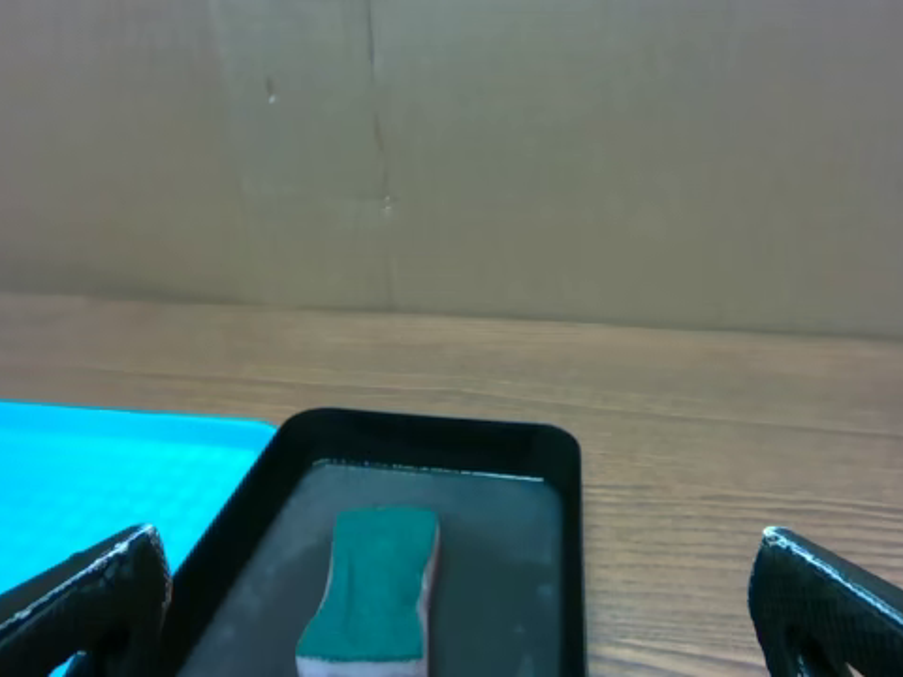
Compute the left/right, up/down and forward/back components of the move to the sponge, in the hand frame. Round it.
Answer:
left: 4 centimetres, down: 16 centimetres, forward: 11 centimetres
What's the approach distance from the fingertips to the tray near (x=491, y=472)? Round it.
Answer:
25 centimetres
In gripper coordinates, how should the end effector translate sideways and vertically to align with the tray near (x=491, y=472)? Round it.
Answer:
right: 2 centimetres, down: 17 centimetres
